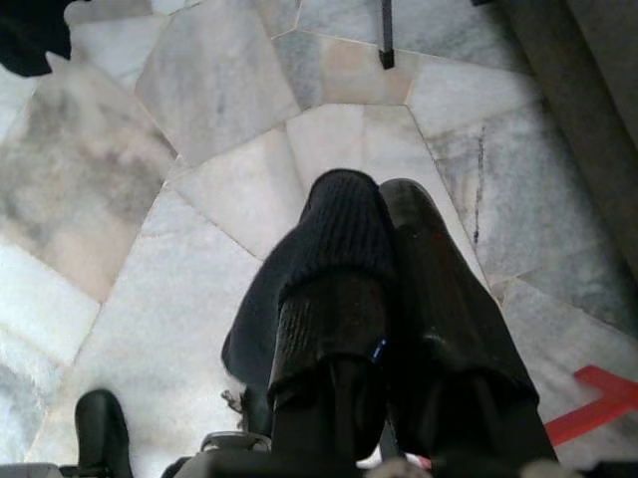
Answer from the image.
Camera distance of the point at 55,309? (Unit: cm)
~66.9 cm
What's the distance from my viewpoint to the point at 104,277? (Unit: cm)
~68.0 cm
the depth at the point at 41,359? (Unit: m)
~0.651 m
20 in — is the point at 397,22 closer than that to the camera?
No
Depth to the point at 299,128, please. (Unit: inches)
~29.1 in
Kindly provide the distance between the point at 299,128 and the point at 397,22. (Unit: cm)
~28.9 cm
